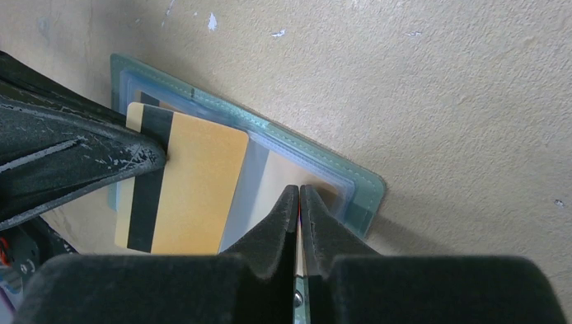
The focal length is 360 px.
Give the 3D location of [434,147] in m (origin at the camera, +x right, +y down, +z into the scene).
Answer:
(0.053, -0.005, 0.125)

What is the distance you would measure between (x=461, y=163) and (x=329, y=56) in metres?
0.06

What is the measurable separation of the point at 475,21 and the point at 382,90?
37mm

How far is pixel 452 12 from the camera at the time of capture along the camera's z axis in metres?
0.11

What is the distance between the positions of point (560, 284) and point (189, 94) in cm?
17.2

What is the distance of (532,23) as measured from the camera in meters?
0.10

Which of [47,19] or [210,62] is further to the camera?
[47,19]

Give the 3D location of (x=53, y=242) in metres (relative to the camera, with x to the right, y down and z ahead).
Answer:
(-0.206, 0.072, 0.327)

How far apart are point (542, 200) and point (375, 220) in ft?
0.20

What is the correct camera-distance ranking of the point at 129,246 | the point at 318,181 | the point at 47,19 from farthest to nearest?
1. the point at 47,19
2. the point at 129,246
3. the point at 318,181

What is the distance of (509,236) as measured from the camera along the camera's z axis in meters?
0.12

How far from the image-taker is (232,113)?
170 mm

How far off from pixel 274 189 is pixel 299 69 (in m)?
0.06

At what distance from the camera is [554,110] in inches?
4.03

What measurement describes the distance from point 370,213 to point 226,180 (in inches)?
2.79

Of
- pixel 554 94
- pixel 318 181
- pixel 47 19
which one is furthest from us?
pixel 47 19

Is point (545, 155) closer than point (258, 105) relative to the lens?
Yes

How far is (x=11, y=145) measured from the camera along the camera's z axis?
147 millimetres

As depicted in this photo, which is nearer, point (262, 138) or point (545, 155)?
point (545, 155)

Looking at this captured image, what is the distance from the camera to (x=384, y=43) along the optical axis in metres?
0.12

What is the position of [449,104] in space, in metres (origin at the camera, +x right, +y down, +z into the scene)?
(0.056, -0.020, 0.118)

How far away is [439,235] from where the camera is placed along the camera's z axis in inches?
5.25

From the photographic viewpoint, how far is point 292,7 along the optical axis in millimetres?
139
